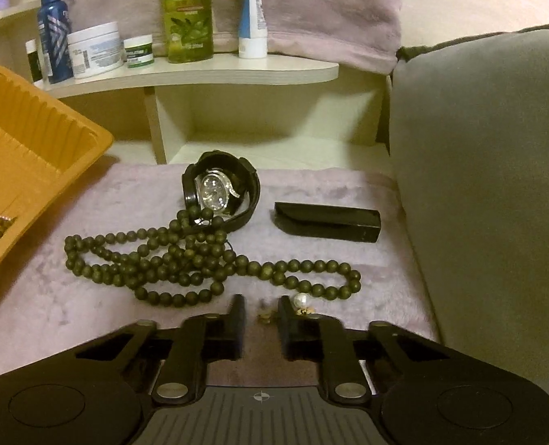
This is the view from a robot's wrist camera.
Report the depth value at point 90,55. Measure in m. Approx. 0.246 meters.
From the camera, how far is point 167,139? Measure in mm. Approx. 294 millimeters.
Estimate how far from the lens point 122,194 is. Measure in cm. Approx. 25.2 centimeters.
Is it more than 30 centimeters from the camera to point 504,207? No.
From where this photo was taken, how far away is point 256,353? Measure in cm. Approx. 14.8 centimeters.
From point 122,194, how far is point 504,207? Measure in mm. Approx. 284 millimeters.
